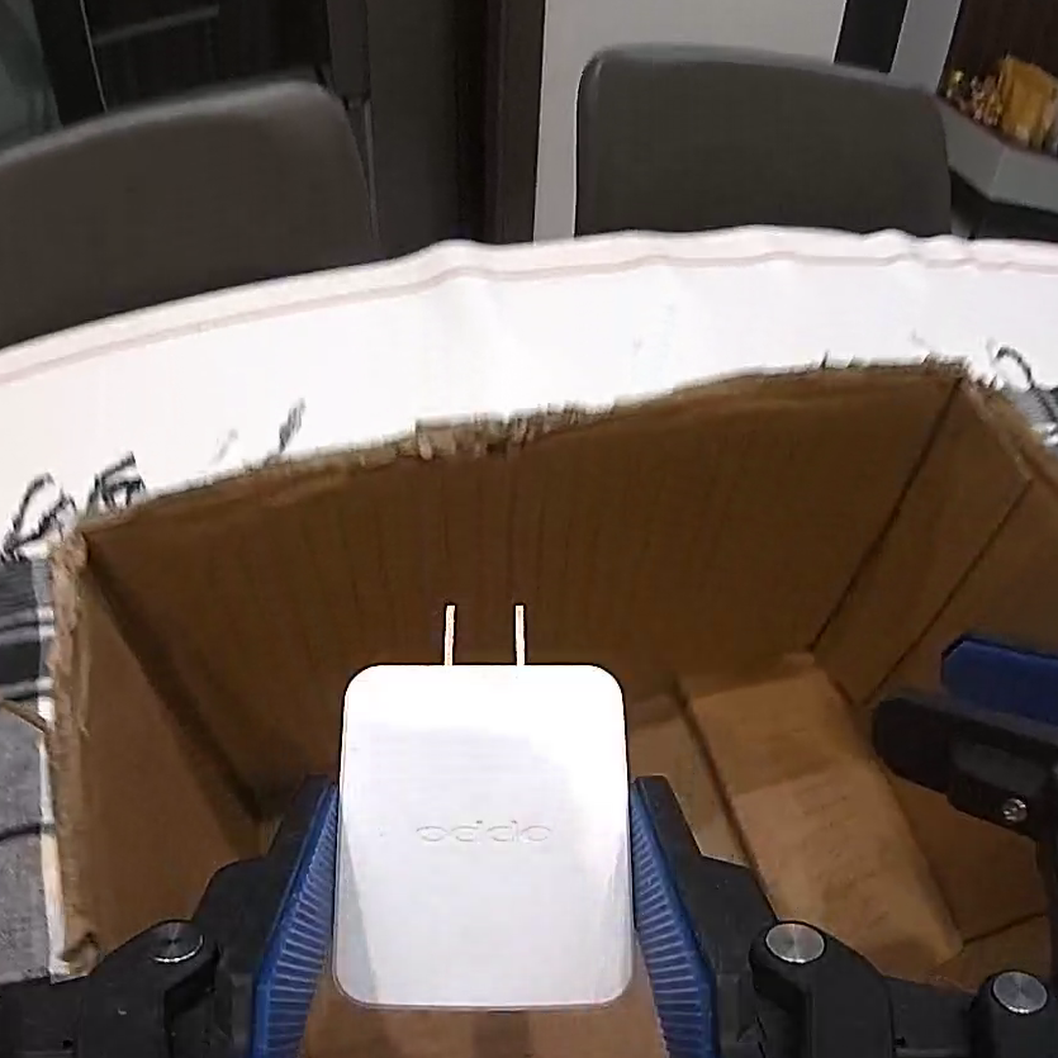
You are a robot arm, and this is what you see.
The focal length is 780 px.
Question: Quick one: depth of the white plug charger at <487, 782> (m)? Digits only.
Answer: 0.111

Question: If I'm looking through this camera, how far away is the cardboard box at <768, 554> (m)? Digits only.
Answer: 0.222

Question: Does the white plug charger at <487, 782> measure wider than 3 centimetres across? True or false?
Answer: True.

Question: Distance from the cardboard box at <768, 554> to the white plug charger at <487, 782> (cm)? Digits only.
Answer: 14.5

